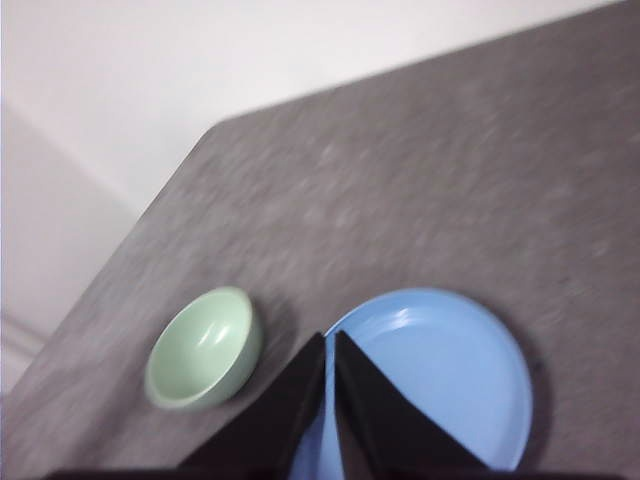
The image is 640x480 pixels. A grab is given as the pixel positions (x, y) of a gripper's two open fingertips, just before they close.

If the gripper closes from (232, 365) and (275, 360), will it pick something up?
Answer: Yes

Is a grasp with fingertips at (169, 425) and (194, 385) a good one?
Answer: Yes

